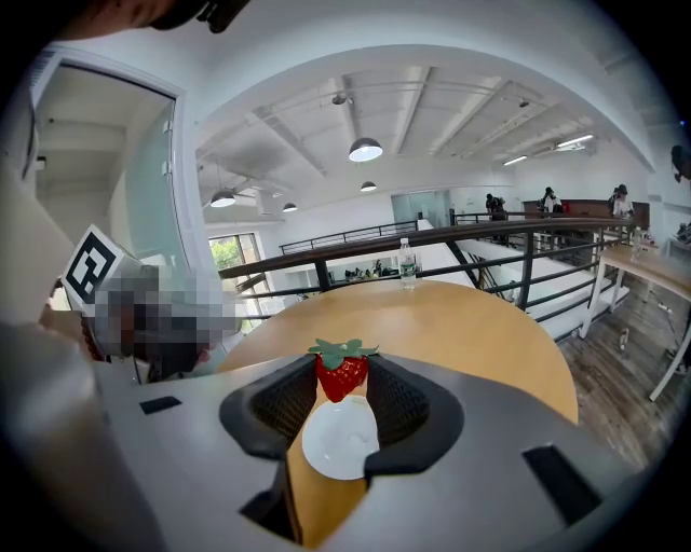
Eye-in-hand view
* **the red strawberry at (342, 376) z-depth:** 0.1 m.
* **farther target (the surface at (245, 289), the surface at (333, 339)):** The surface at (245, 289).
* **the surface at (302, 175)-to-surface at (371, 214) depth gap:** 0.8 m.
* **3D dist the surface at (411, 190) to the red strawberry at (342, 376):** 6.3 m.
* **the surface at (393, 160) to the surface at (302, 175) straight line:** 3.1 m.
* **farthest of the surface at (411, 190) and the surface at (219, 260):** The surface at (411, 190).
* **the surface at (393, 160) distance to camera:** 4.7 m.
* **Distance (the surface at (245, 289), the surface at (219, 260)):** 1.2 m.
